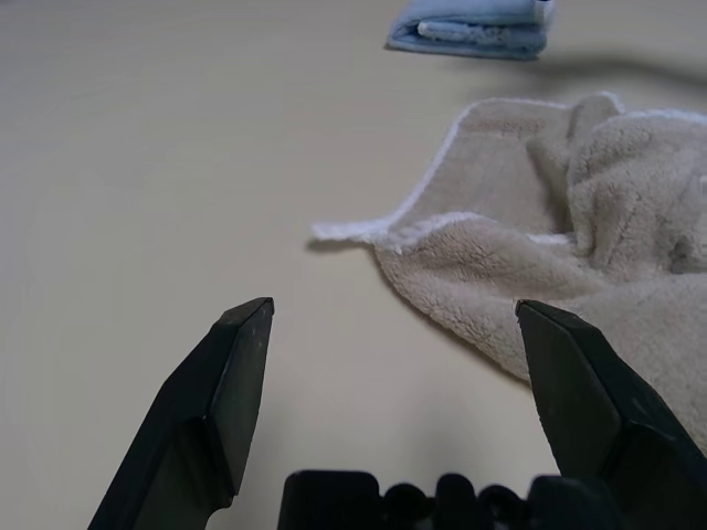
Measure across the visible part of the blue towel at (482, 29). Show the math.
True span ≈ 15.8 cm
Endpoints: (391, 29), (546, 29)
Span in pixels = 546 - 391 = 155 px
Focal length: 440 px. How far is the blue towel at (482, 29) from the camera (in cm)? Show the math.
Depth = focal length × true span / span in pixels = 440 × 15.8 / 155 = 44.9 cm
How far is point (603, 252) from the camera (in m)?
0.22
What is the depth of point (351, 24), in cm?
56.5
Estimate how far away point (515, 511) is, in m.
0.06
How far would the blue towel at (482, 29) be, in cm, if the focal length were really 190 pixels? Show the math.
Depth = focal length × true span / span in pixels = 190 × 15.8 / 155 = 19.4 cm
